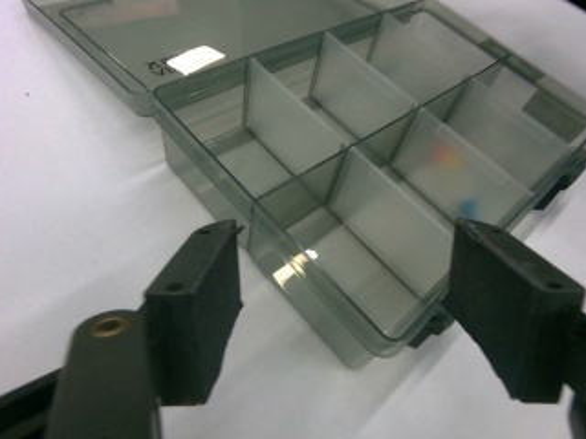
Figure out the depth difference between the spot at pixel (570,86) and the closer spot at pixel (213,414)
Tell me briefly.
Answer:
That's about 0.167 m.
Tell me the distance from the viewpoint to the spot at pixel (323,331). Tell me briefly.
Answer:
Estimated at 0.149 m.
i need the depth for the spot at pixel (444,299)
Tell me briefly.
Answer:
Approximately 0.124 m.
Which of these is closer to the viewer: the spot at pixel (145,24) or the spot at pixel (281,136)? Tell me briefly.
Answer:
The spot at pixel (281,136) is in front.
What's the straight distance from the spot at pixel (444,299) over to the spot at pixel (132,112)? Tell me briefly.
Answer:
Approximately 0.171 m.
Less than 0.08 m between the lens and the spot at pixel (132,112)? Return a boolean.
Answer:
False
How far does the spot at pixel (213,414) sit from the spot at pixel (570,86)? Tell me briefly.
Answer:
It comes to 0.344 m.
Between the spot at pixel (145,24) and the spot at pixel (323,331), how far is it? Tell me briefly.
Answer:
Estimated: 0.215 m.
